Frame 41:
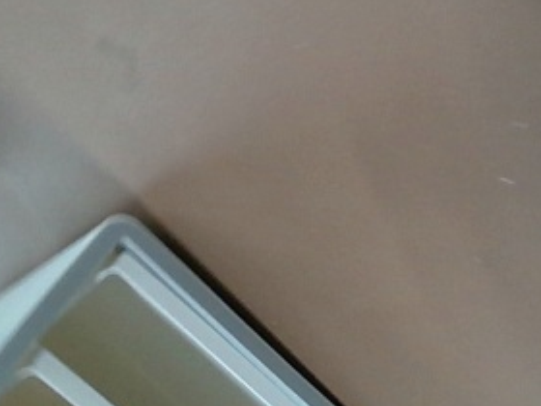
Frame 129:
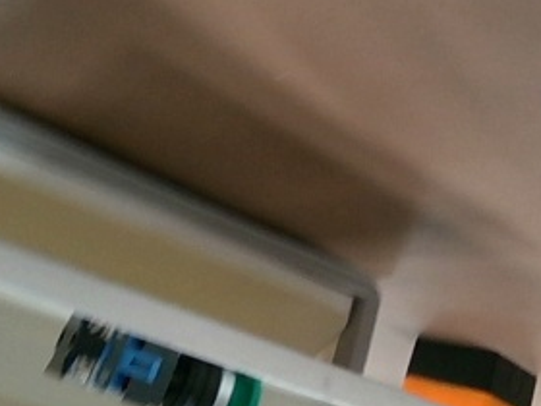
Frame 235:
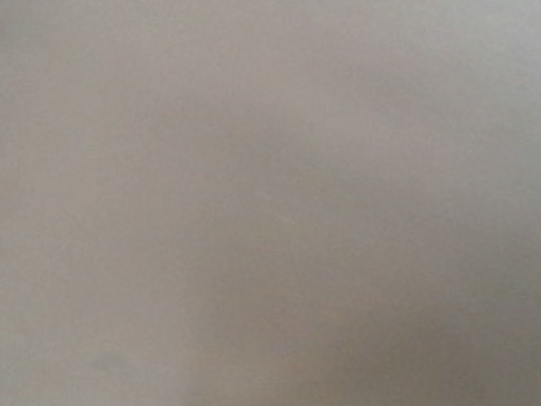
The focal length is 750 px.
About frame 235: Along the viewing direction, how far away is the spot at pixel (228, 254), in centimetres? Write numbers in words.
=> fifty-four centimetres
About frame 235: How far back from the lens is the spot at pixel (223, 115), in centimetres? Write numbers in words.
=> fifty centimetres
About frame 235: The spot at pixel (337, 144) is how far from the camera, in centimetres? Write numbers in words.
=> fifty-one centimetres
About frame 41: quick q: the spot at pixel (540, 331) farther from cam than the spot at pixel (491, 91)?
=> yes
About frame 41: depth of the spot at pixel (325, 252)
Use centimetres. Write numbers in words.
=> thirty-five centimetres
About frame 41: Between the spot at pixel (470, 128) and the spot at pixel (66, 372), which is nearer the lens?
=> the spot at pixel (470, 128)
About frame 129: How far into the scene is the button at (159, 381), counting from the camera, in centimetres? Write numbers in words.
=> twenty-nine centimetres
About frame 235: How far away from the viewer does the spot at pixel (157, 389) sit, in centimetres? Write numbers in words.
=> fifty-eight centimetres
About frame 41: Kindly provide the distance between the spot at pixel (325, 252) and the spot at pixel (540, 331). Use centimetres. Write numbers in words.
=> ten centimetres
